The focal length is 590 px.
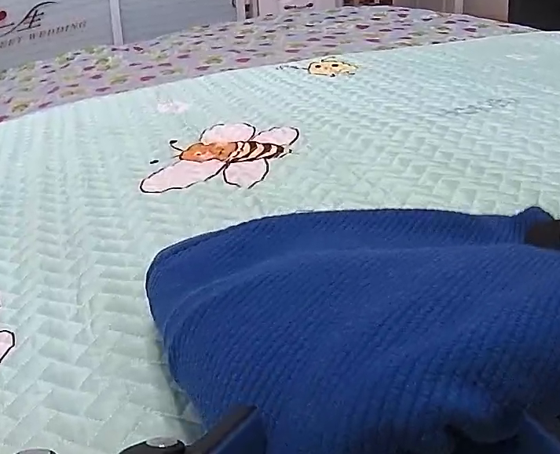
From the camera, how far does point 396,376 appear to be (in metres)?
0.153

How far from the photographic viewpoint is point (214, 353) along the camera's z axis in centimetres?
19.8

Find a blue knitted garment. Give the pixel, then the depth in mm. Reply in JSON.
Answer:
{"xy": [400, 339], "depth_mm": 169}

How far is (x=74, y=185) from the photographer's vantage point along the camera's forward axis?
1.692 ft

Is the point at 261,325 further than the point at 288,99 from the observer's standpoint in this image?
No

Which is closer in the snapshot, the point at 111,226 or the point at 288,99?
the point at 111,226

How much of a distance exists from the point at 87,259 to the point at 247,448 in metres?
0.290

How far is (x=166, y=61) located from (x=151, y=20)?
137.6cm

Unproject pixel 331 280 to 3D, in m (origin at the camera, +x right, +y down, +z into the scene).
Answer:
(0.019, 0.019, 0.209)

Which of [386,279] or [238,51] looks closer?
[386,279]

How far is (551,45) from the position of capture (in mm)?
963

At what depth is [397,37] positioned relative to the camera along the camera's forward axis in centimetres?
113.2

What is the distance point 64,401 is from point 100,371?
0.025 meters

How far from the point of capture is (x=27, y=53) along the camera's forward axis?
7.109ft

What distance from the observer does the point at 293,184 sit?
0.460 metres

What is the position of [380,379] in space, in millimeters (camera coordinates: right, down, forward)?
(27, 42, 155)

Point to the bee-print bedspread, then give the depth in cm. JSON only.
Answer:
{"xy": [86, 245], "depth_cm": 40.4}

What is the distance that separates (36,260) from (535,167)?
39.4 cm

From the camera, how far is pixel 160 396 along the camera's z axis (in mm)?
256
